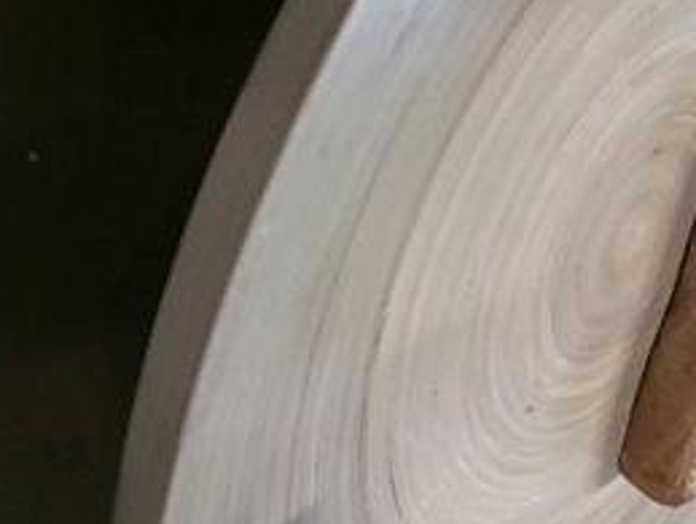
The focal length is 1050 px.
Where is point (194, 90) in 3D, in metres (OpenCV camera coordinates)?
(-0.021, -0.024, 0.144)

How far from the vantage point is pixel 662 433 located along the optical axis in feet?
0.792

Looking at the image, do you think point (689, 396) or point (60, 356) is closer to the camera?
point (60, 356)

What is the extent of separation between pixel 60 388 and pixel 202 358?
0.060 meters

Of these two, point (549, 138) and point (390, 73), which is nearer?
point (390, 73)

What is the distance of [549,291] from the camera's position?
19.5 centimetres

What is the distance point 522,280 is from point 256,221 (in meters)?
0.098

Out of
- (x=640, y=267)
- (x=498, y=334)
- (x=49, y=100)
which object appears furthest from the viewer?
(x=640, y=267)

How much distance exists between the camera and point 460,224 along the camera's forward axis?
0.163 meters

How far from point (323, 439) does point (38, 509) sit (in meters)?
0.049

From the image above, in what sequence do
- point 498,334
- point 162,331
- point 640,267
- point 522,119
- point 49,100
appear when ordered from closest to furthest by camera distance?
point 162,331 < point 49,100 < point 522,119 < point 498,334 < point 640,267

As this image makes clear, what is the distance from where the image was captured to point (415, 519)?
0.186 metres

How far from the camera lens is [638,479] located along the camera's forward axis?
24.8 centimetres

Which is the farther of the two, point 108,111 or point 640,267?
point 640,267

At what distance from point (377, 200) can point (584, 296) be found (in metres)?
0.101

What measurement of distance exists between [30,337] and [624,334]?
0.437 ft

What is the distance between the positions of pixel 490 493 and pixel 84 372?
0.091m

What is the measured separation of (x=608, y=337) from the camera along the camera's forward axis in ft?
0.727

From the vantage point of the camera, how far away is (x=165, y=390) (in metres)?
0.102

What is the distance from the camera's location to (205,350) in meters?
0.099

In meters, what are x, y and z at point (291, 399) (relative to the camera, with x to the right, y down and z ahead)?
(-0.006, 0.016, 0.120)

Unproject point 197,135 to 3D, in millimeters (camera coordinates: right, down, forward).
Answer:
(-21, -18, 148)

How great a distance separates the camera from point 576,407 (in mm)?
224
